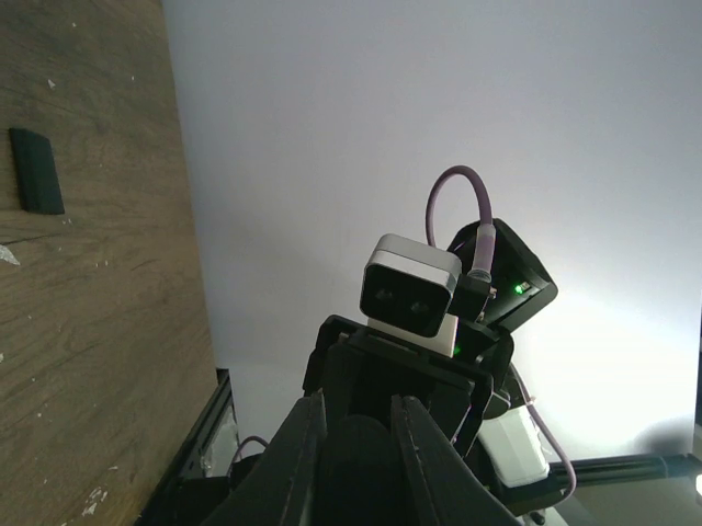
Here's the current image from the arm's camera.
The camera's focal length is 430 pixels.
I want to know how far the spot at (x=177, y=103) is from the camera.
26.4in
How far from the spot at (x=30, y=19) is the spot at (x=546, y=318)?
33.8in
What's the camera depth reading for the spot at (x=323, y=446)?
3.3in
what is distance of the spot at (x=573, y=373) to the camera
33.9in
